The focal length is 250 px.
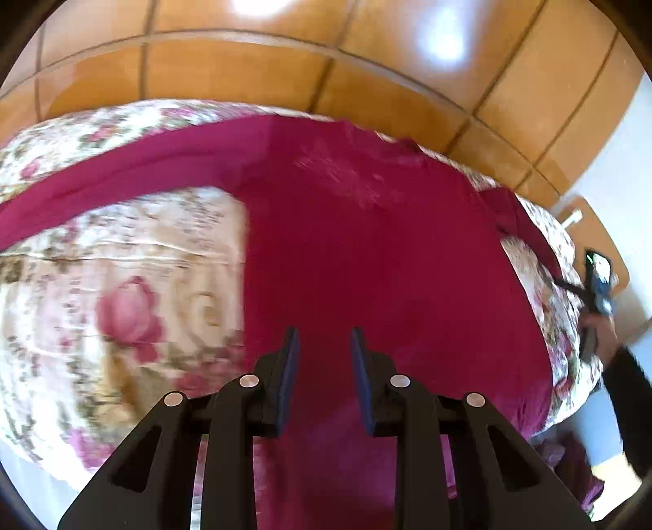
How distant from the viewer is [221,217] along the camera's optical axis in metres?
0.220

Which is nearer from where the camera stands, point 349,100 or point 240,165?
point 240,165

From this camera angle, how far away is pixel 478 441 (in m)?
0.047

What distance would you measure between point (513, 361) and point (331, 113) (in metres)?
0.553

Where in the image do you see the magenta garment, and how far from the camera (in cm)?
(367,253), 23.8 cm

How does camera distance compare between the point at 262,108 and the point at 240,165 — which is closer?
the point at 240,165

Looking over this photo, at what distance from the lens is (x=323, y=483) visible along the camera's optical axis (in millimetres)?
123

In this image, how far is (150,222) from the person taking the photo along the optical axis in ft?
0.625

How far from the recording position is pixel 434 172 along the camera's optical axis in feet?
1.230

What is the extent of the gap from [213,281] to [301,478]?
0.157 metres

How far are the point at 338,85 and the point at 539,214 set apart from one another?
0.856 meters

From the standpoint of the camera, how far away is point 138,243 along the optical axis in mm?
175

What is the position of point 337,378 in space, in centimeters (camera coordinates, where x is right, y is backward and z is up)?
(0.8, -16.7, -7.4)

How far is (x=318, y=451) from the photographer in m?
0.135

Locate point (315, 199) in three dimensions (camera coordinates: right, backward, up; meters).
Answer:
(-0.011, -0.252, 0.076)

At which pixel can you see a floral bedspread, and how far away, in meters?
[122,261], 0.161 meters

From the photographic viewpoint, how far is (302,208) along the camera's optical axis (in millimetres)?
241

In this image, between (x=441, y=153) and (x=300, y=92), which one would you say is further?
(x=441, y=153)

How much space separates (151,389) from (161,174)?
20.7 cm
